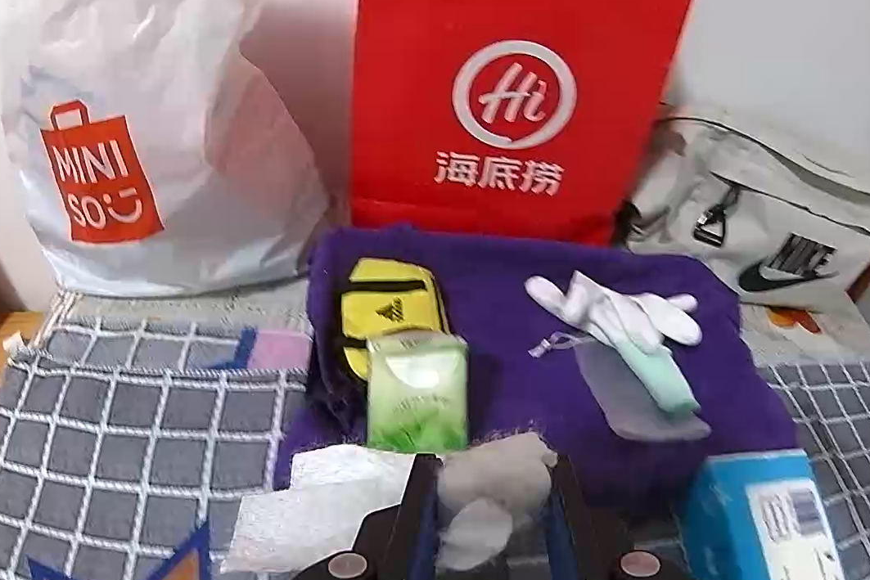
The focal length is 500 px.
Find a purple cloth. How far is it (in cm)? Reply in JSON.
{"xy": [514, 393], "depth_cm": 33.9}
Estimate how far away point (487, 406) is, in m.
0.327
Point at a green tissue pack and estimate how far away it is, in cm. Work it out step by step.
Pixel: (418, 370)
Edges: (367, 391), (466, 391)
Size in the image = 466 - 367 = 99 px
Physical size ≈ 5.4 cm
Distance = focal length · physical size / size in the image = 500 · 5.4 / 99 = 27.3 cm
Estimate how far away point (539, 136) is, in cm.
34.8
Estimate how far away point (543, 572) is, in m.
0.266
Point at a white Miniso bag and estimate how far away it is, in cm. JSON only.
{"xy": [169, 174], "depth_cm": 23.8}
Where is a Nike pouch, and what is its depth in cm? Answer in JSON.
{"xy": [786, 226], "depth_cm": 41.1}
